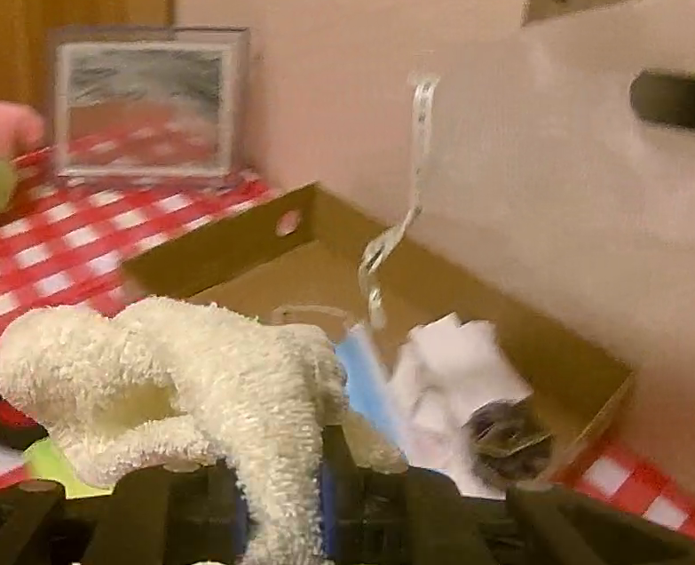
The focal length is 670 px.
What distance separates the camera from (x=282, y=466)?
0.12 metres

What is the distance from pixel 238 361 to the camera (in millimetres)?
135

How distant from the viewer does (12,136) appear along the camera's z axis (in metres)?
0.62

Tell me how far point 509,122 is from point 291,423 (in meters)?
0.17

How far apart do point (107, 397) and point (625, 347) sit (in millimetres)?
412

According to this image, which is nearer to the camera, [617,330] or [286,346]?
[286,346]

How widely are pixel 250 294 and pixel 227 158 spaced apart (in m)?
0.19

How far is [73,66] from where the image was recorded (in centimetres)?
64.1

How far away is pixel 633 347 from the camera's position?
45.5cm

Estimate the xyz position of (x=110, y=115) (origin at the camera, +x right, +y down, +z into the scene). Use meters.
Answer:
(-0.253, -0.181, 0.666)

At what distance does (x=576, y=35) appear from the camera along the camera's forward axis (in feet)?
0.72

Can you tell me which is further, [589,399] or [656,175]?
[589,399]

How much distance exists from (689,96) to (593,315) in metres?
0.31

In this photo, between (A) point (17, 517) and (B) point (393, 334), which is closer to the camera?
(A) point (17, 517)

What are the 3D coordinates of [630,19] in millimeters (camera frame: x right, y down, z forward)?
(100, -90, 204)

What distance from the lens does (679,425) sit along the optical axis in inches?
17.20

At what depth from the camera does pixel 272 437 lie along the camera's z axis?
0.12 meters
